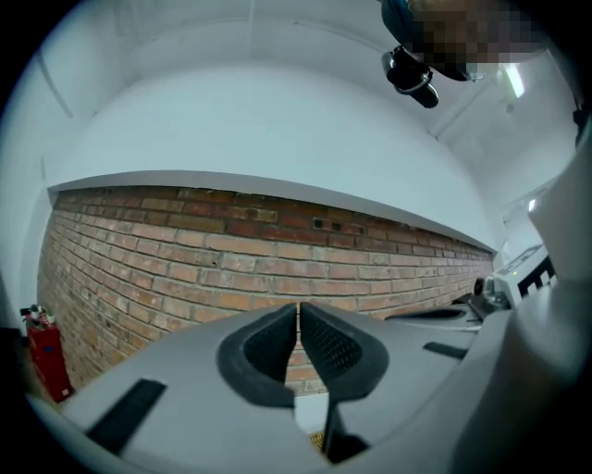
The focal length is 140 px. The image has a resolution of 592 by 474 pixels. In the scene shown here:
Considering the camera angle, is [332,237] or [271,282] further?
[332,237]

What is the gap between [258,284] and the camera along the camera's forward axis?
0.41m

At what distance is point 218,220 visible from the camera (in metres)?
0.45

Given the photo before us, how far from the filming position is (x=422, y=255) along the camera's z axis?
23.25 inches

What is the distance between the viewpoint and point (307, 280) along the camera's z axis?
444mm

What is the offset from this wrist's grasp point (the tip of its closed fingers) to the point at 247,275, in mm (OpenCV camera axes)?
(-161, 70, 303)

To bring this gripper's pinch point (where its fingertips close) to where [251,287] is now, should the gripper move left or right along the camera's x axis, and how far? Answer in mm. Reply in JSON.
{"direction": "left", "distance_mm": 148}

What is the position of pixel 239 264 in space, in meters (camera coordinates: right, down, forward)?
(-0.182, 0.090, 0.418)

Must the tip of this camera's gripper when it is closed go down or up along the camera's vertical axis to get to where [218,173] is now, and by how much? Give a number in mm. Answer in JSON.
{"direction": "up", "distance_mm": 231}

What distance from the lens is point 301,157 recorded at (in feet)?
1.33

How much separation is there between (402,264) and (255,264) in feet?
2.06

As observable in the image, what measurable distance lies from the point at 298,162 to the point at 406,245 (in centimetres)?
62.6

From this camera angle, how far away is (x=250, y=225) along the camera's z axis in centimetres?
46.3

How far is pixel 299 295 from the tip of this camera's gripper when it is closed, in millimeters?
344

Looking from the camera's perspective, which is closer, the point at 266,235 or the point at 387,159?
the point at 266,235

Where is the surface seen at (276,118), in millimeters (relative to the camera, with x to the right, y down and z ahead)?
(-81, -466, 453)

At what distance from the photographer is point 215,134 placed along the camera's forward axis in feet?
1.23

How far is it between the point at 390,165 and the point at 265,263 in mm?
657

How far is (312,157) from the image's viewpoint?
0.42m

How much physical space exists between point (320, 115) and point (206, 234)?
691 mm

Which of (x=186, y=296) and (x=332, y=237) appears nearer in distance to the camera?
(x=186, y=296)

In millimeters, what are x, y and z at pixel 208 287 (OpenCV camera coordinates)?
(-273, 161, 378)

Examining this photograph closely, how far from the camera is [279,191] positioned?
429 mm

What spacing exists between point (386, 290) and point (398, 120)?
110.7 cm

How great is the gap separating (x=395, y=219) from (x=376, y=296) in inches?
13.26
